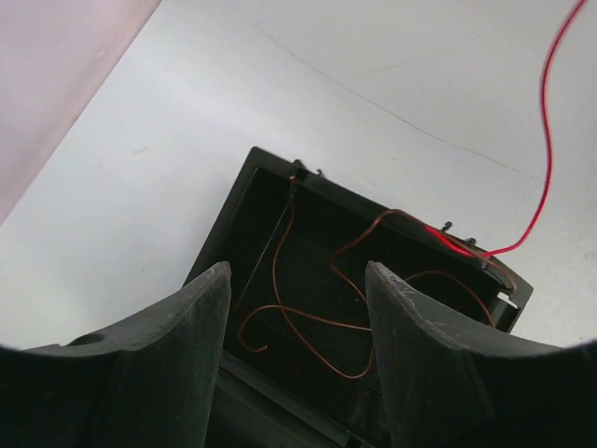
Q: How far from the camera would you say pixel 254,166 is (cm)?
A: 21.1 cm
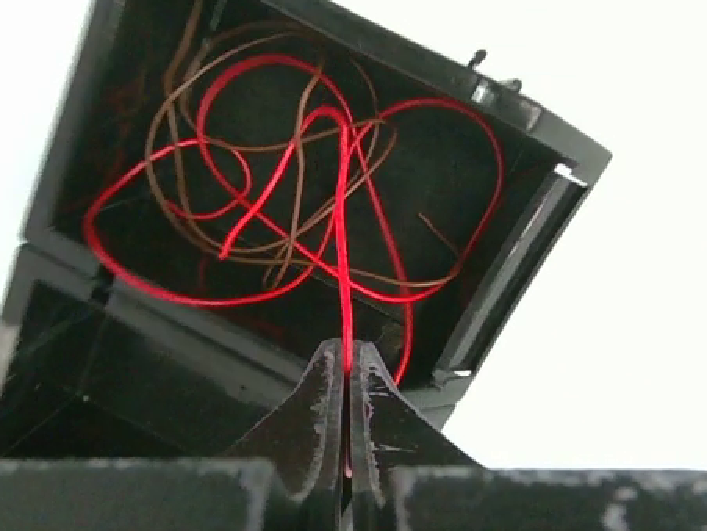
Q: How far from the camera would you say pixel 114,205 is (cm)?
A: 24.9 cm
